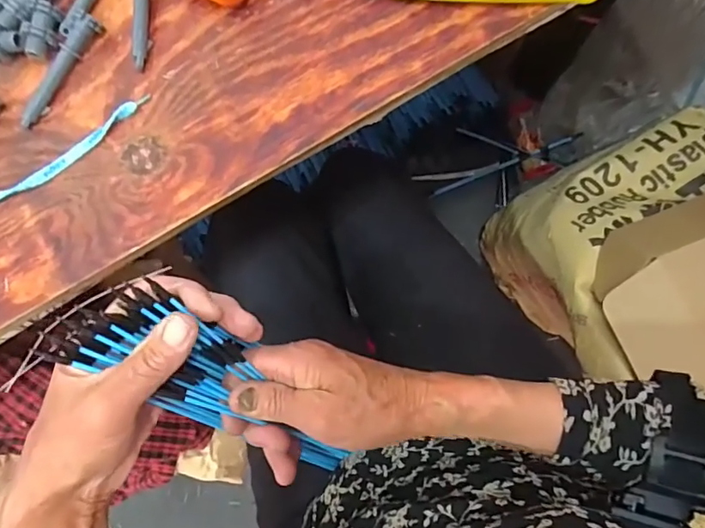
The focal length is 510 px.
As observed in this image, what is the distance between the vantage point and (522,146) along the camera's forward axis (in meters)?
1.105

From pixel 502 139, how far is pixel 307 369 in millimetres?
936

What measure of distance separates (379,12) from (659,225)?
46.8cm

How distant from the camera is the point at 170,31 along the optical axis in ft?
1.250

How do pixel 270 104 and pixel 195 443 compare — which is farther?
pixel 195 443

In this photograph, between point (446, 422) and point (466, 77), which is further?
point (466, 77)

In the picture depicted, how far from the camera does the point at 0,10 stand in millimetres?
381

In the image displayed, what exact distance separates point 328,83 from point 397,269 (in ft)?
0.784

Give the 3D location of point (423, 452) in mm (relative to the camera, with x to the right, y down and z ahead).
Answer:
(58, 154, 415)

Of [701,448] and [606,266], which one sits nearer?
[701,448]

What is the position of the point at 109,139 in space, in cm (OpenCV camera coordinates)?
(-17.9, -9.1, 37.4)

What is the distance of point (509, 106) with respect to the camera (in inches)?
42.81

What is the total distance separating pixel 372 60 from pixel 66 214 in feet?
0.817

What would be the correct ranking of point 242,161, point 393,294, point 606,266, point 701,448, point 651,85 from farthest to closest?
point 651,85, point 606,266, point 393,294, point 242,161, point 701,448

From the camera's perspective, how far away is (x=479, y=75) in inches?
40.60

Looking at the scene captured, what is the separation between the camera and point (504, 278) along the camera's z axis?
1038mm

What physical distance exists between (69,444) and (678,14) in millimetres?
1112

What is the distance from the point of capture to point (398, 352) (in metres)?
0.535

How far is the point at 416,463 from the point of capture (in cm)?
40.9

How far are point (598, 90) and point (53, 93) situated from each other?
0.981 metres

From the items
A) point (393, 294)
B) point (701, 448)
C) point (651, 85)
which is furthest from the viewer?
point (651, 85)

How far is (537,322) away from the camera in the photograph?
1.033 metres

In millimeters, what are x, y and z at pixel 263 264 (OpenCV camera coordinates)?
(-94, 1, 533)
